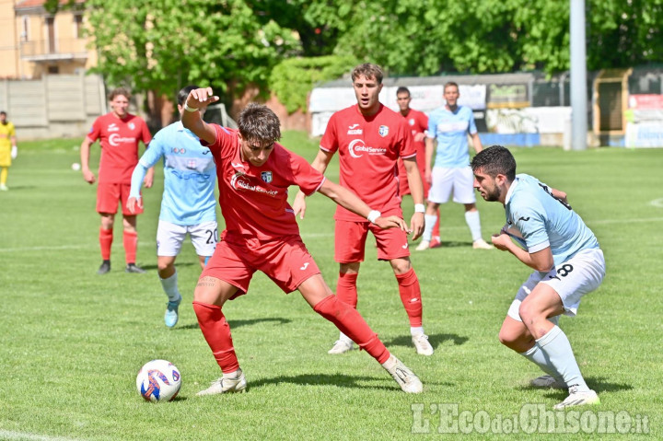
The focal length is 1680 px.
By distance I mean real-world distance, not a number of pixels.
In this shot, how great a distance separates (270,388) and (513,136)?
217ft

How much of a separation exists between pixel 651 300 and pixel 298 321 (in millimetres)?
3825

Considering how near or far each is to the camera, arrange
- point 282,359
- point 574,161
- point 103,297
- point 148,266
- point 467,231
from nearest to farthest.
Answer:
point 282,359
point 103,297
point 148,266
point 467,231
point 574,161

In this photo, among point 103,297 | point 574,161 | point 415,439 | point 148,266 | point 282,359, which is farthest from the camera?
point 574,161

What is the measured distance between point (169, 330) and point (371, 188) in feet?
9.00

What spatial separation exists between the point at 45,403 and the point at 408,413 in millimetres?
2556

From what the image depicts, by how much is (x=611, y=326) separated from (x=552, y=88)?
61901 mm

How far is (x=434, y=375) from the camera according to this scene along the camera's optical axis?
42.7 ft

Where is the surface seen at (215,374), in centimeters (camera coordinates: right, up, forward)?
(-91, -121, 1322)

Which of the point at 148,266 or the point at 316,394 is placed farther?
the point at 148,266

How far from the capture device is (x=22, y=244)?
94.3ft

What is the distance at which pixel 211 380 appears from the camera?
42.4 feet

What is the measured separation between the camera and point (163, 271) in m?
16.8

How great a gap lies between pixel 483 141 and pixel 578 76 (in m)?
9.25

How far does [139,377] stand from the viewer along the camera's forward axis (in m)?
11.8

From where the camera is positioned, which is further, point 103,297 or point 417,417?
point 103,297

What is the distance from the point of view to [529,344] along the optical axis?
11712 mm

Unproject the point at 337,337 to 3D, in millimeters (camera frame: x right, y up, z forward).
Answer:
(56, -1091, 15710)

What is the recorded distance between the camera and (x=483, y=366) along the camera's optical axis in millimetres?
13345

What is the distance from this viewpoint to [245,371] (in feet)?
44.1

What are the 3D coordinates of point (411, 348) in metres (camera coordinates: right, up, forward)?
(0.70, -1.13, 14.84)

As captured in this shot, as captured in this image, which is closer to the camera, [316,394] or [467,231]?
[316,394]

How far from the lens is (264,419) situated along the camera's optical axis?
1092 centimetres
